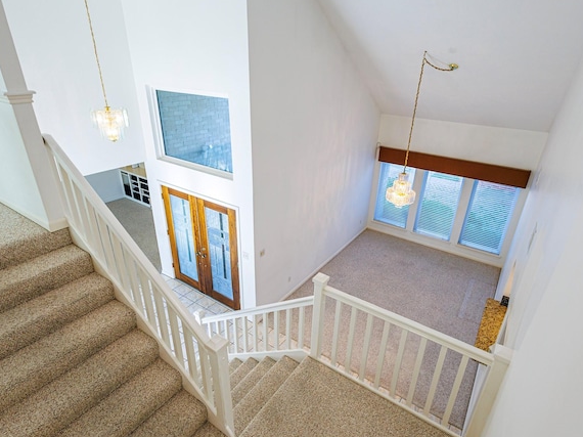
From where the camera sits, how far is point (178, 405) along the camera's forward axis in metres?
2.31

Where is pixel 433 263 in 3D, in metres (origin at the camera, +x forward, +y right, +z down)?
(6.79, 2.87, 0.91)

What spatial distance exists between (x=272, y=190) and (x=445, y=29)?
276 centimetres

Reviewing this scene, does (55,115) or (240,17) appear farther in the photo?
(55,115)

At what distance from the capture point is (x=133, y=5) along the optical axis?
4283 mm

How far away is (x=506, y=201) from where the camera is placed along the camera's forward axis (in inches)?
253

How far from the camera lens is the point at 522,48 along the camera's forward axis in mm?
3648

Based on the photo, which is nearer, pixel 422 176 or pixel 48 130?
pixel 48 130

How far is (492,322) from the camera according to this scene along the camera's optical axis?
4.00 meters

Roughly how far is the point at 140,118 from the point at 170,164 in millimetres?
844

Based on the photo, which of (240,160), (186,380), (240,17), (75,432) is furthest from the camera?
(240,160)

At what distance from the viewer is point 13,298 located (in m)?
2.18

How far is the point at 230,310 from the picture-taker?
557 centimetres

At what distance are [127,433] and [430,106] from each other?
6.08m

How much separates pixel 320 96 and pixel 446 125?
2935mm

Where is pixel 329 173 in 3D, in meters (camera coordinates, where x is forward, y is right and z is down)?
(5.80, 0.66, -0.77)

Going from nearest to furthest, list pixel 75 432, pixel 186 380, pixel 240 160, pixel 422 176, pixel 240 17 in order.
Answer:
pixel 75 432, pixel 186 380, pixel 240 17, pixel 240 160, pixel 422 176

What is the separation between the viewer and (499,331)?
3.70 metres

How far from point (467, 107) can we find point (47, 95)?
6.03m

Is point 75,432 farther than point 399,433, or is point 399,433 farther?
point 399,433

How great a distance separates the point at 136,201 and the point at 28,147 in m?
8.30

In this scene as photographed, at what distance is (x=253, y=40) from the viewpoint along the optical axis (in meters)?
3.62

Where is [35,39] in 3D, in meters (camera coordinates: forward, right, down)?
(4.10, -3.00, -2.10)
